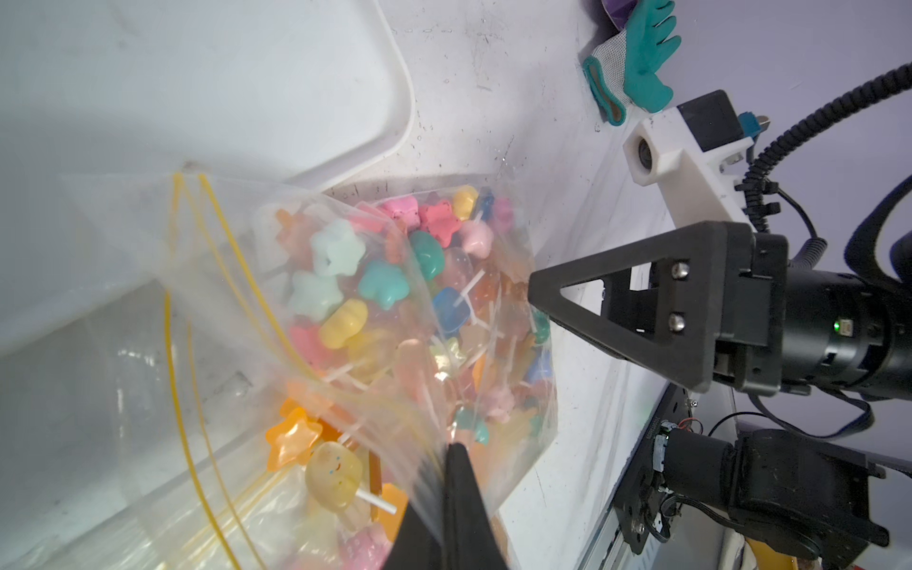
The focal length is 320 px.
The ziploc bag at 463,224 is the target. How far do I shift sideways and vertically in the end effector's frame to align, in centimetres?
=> Right 0.8 centimetres; up 3.5 centimetres
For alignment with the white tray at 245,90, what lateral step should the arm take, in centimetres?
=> Left 8.1 centimetres
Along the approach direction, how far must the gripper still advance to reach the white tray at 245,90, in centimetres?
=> 8.4 centimetres
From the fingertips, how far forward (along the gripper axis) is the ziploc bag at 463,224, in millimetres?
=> 108 millimetres
